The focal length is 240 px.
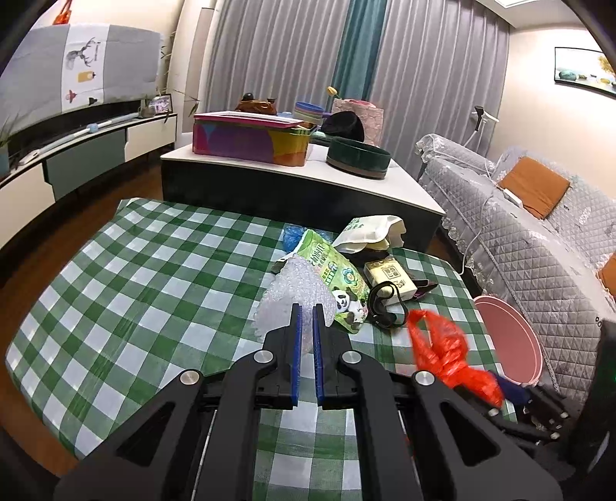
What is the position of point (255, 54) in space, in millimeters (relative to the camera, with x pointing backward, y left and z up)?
(-1583, 486, 1808)

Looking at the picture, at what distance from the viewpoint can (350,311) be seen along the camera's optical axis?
0.903 ft

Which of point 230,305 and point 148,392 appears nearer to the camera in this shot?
point 148,392

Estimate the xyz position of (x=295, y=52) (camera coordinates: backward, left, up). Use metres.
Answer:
(-1.574, 0.118, 1.777)

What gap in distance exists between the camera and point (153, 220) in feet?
1.227

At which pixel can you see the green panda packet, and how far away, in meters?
(338, 277), 0.297 meters

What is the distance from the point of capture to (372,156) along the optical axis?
0.441m

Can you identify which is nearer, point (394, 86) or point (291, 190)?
point (291, 190)

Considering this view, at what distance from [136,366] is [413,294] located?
1.199 feet

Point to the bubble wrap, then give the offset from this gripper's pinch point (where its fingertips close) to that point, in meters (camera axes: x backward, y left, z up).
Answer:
[296, 289], offset (-0.010, 0.007, 0.012)

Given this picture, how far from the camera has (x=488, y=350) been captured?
26.3cm

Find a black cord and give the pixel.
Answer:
[380,304]

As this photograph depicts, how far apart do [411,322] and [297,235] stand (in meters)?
0.217

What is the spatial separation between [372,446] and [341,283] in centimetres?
25.4

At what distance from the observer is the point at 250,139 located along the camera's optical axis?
0.401 meters

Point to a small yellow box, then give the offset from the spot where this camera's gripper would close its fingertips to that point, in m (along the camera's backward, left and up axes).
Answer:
(389, 273), offset (-0.204, -0.119, 0.002)

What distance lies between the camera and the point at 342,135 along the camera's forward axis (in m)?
0.739

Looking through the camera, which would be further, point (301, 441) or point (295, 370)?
point (301, 441)

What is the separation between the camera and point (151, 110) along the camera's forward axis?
3.792ft

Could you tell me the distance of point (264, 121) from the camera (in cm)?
36.4

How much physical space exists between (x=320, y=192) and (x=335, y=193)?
1.11 inches
